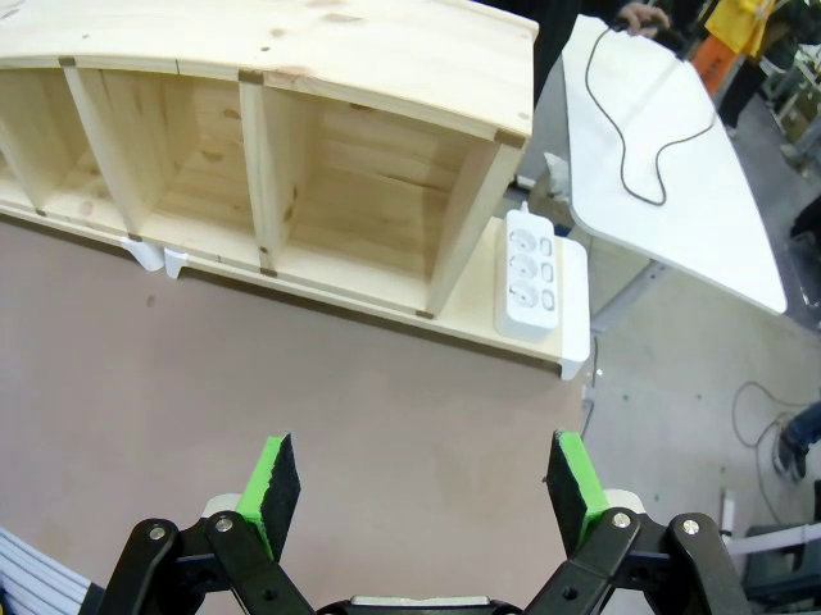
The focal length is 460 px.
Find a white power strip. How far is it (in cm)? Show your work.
Location: (526, 250)
Edge pixels: (497, 276), (556, 276)
Span in the image = 556 - 497 = 59 px
Real span: about 7.6 cm
Distance = focal length * real span / span in the image = 460 * 7.6 / 59 = 59.3 cm
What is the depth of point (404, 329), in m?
0.593
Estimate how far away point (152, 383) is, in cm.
49.5
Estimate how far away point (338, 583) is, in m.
0.438
